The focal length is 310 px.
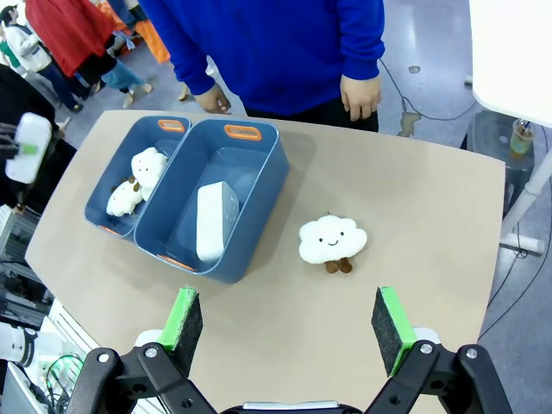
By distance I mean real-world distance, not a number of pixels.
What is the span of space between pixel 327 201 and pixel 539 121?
0.472 metres

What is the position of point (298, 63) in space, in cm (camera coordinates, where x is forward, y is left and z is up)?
(57.6, -4.4, 29.8)

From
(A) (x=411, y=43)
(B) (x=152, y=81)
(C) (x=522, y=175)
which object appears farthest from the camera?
(B) (x=152, y=81)

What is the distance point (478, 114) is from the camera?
3.146 ft

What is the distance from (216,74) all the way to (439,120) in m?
1.697

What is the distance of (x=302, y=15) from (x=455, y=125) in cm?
133.6

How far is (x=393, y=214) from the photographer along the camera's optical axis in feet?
1.573

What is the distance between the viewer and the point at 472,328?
0.365 metres

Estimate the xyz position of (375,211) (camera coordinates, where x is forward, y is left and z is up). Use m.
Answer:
(0.492, -0.160, 0.002)

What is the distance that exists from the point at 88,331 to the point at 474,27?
1.205 m

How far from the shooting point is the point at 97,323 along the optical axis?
0.585 metres

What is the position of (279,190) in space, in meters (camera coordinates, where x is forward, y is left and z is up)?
(0.553, -0.005, 0.040)

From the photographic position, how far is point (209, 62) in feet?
7.969

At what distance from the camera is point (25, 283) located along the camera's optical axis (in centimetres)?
163.7

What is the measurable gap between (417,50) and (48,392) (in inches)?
100.24

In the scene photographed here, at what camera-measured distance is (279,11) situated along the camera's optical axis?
46.6 centimetres

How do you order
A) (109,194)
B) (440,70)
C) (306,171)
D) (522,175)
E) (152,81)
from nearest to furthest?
(306,171), (109,194), (522,175), (440,70), (152,81)

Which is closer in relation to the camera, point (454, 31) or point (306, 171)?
point (306, 171)

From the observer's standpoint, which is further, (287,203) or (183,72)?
(183,72)

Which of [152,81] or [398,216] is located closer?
[398,216]

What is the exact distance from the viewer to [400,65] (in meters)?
1.737

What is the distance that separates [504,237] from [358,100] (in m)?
0.961

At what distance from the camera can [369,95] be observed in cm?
56.5
